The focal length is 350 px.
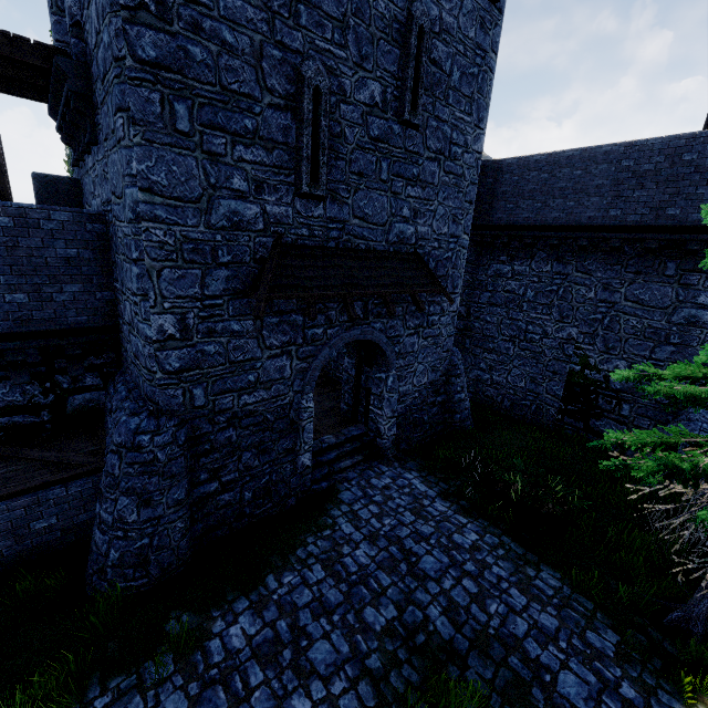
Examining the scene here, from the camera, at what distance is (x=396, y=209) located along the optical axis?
9359 mm

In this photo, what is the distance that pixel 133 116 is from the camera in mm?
5465

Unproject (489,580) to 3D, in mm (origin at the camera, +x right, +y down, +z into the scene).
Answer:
(2753, 4596, 7191)

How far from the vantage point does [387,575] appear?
7.21 meters

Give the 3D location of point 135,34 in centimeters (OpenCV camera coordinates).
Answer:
(-321, -468, 520)

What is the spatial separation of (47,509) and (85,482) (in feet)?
2.43

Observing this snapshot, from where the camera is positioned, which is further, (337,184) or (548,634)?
(337,184)

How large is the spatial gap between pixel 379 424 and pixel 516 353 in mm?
7890

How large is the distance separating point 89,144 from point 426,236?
8.28 m

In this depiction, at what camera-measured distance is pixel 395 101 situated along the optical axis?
27.6ft

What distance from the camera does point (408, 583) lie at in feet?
23.2

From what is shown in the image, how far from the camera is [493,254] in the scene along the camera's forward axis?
15781 millimetres

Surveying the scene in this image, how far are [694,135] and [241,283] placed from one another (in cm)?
1345

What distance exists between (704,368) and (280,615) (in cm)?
802

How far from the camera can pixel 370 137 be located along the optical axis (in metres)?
8.23

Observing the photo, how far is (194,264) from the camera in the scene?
6.50m

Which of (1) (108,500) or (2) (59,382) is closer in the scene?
(1) (108,500)

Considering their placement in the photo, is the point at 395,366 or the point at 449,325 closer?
the point at 395,366

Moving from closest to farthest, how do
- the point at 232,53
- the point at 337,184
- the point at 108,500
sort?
the point at 232,53, the point at 108,500, the point at 337,184

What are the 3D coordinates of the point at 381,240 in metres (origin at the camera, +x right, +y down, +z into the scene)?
(0.71, -2.98, 9.29)

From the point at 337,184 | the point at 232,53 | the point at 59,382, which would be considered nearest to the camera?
the point at 232,53

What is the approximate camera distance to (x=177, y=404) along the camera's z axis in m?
6.97

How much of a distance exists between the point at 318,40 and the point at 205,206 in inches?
157
